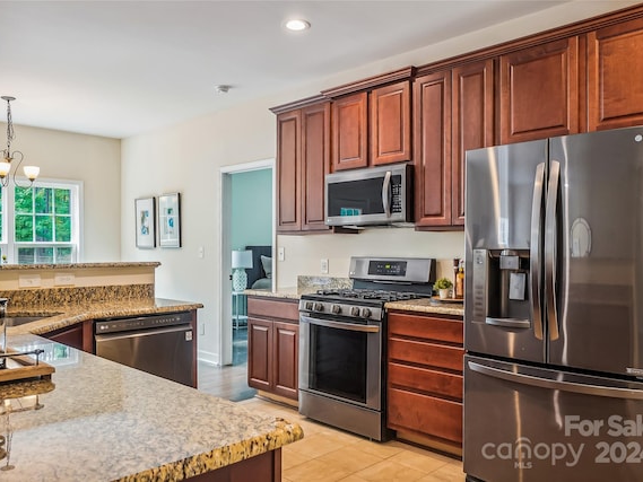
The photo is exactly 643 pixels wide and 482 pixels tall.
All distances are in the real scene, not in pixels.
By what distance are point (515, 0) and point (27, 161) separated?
211 inches

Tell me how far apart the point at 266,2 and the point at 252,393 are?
2896mm

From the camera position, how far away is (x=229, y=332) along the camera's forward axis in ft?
17.4

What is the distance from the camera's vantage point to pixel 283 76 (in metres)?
4.29

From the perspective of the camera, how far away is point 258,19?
3.19 meters

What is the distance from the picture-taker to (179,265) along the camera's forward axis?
5.88 meters

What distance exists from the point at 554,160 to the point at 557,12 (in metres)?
1.24

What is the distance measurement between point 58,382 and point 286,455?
190 centimetres

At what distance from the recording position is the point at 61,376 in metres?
1.47

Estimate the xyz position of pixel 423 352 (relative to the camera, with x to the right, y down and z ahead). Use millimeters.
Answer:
(573, 630, 3000)

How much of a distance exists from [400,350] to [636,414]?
1.27 m

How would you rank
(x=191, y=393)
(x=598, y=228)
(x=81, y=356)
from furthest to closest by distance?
1. (x=598, y=228)
2. (x=81, y=356)
3. (x=191, y=393)

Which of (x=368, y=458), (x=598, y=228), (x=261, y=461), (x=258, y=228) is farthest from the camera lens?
(x=258, y=228)

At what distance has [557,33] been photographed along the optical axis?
2727mm

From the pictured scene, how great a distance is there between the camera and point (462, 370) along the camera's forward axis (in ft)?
9.19

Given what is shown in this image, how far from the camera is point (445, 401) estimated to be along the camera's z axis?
2.91m

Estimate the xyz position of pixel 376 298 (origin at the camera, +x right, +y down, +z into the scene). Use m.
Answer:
(0.34, 0.36, 3.31)

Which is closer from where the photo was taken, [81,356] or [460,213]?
[81,356]

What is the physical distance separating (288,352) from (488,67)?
2299mm

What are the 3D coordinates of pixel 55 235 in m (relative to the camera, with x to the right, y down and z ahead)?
(-3.14, -0.07, 6.29)

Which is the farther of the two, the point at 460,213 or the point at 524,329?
the point at 460,213

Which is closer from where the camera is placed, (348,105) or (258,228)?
(348,105)

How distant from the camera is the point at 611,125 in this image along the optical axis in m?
2.56
